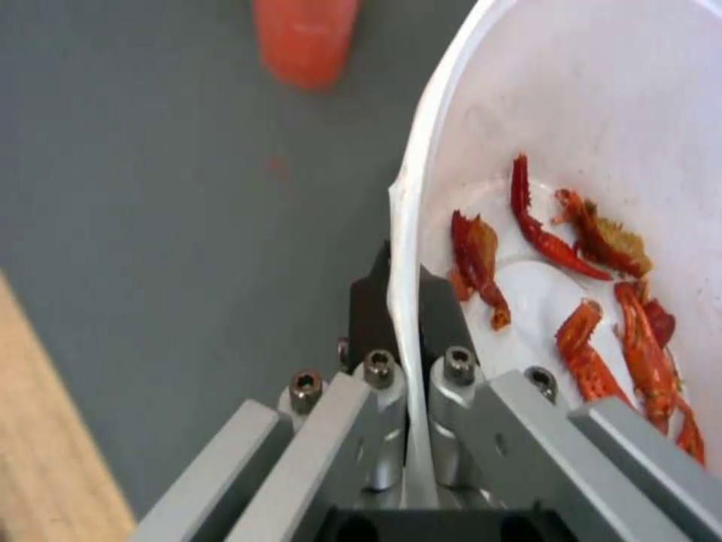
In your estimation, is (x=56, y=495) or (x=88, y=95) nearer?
(x=56, y=495)

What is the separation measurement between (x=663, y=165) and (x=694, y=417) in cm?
10.2

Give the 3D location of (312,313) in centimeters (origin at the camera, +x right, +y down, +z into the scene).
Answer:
(-2.8, 1.8, 20.7)

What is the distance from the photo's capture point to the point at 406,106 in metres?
0.263

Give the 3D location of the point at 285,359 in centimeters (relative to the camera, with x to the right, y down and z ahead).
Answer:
(-4.1, 3.6, 19.7)

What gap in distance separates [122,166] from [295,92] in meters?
0.110

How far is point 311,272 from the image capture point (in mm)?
213

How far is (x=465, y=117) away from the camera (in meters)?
0.174

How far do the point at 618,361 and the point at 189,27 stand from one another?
30.7cm

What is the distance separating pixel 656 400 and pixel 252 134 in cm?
25.6

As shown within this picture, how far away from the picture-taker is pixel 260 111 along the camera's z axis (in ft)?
0.780

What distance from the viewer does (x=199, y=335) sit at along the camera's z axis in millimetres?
192

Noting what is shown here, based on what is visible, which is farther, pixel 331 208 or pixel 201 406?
pixel 331 208

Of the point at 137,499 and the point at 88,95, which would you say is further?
the point at 88,95

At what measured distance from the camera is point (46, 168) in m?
0.202

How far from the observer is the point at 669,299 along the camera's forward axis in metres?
0.197

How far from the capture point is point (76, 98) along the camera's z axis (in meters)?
0.217

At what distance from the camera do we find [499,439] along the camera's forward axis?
0.079 metres

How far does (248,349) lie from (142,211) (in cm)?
8.5

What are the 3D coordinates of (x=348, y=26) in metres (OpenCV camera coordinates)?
(-0.008, -0.112, 0.224)

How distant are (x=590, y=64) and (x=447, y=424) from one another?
0.155m
